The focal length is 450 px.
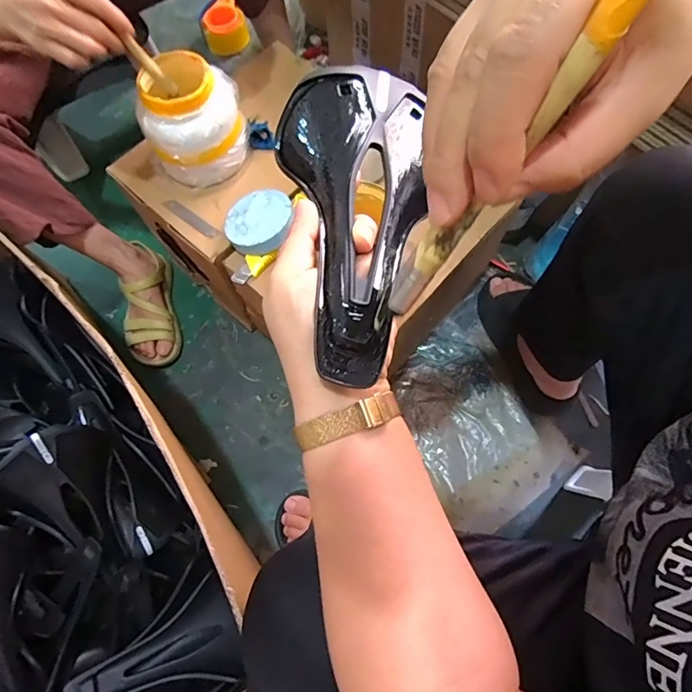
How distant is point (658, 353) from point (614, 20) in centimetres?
39.0

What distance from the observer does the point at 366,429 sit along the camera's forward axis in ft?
0.794

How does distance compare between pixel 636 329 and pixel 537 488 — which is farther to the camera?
pixel 537 488

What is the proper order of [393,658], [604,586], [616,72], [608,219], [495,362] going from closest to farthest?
1. [616,72]
2. [393,658]
3. [604,586]
4. [608,219]
5. [495,362]

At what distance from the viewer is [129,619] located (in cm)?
56.4

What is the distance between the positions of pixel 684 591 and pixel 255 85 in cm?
80.5

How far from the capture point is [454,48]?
162 mm

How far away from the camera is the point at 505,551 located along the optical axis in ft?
1.208

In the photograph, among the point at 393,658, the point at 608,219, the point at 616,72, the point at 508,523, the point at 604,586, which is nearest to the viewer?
the point at 616,72

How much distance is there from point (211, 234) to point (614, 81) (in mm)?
544

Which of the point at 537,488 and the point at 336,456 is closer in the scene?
the point at 336,456

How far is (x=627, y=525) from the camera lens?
0.266 m

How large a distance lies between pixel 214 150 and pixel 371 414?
0.497 m

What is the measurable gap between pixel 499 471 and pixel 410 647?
0.582 meters

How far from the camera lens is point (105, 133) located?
1000mm

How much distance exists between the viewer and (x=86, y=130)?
3.275 ft

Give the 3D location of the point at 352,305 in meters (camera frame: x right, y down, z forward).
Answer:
(0.003, -0.021, 0.239)

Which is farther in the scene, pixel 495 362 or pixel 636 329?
pixel 495 362

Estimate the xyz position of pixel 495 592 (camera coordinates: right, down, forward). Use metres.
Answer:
(0.110, 0.181, 0.328)

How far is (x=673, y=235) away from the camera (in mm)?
378

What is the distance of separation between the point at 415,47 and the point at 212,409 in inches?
28.83

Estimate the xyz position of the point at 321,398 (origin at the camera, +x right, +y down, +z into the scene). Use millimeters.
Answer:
(-13, 28, 241)

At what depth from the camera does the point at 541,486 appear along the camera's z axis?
73.0cm
